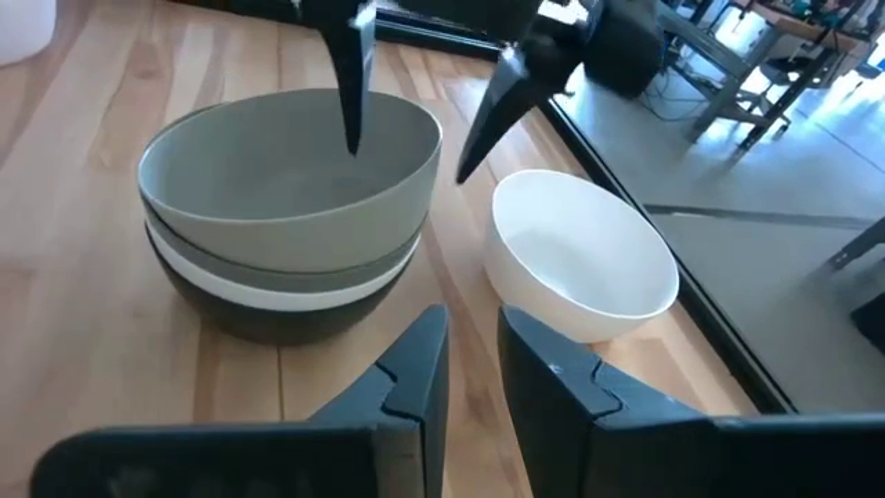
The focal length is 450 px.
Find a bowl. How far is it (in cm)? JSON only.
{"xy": [578, 262], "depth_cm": 41.8}
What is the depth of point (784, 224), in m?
2.629
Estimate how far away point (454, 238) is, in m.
0.396
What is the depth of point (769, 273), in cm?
221.1
